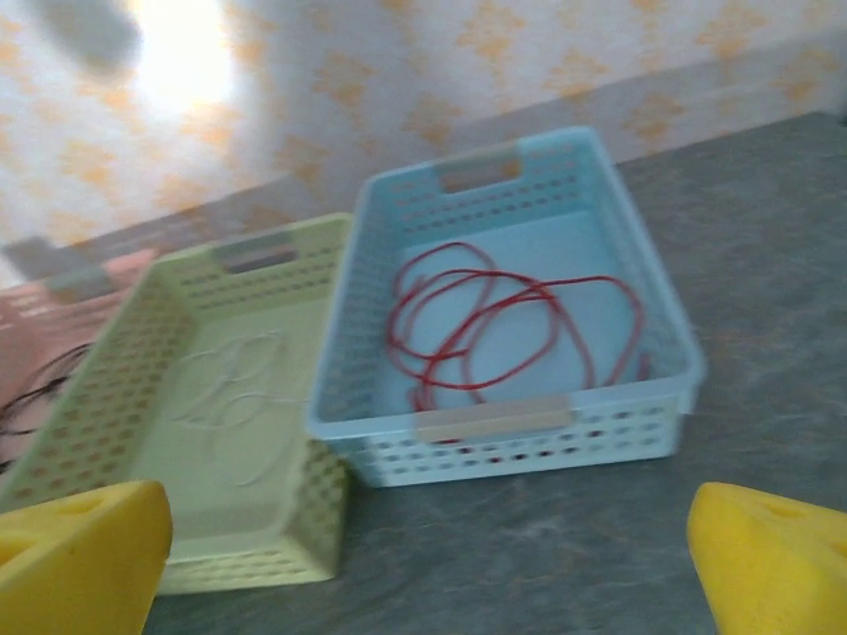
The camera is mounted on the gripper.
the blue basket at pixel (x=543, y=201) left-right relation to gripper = right
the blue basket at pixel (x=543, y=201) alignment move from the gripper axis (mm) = right by 108, then down by 47
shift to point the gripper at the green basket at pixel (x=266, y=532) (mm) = left by 78, then down by 130
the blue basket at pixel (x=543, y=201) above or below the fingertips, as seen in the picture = above
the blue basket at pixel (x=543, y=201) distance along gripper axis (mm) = 417
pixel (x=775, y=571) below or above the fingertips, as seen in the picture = below
